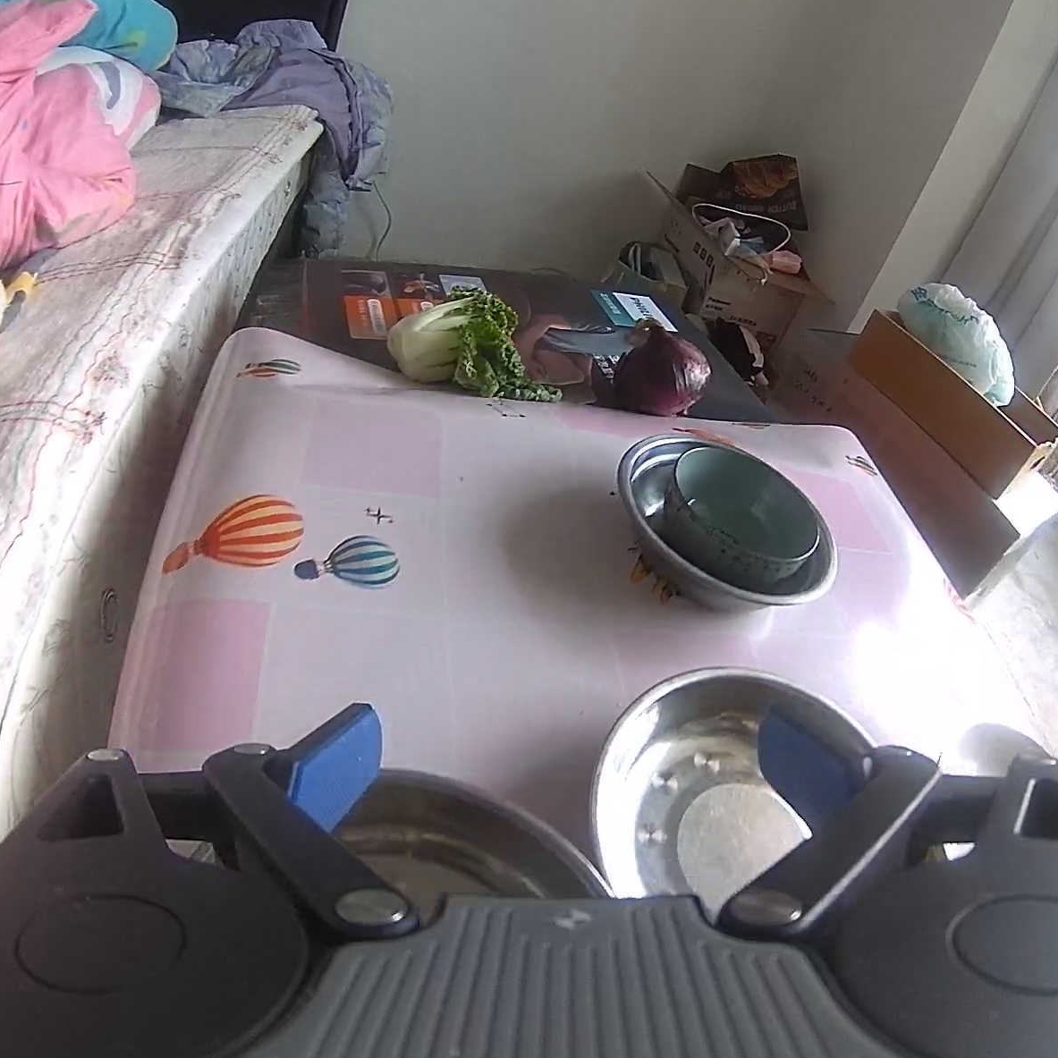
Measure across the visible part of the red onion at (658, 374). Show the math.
Physical span ≈ 9.0 cm
Endpoints: (623, 356), (700, 397)
Apparent span = √((700 - 623)² + (397 - 356)²) = 87 px
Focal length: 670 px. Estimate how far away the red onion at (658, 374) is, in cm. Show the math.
Depth = focal length × physical span / apparent span = 670 × 9.0 / 87 = 69.3 cm
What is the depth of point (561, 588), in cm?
42.8
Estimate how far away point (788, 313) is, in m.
1.700
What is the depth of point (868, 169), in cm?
138.0
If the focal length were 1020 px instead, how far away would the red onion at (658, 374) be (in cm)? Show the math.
Depth = focal length × physical span / apparent span = 1020 × 9.0 / 87 = 105.5 cm
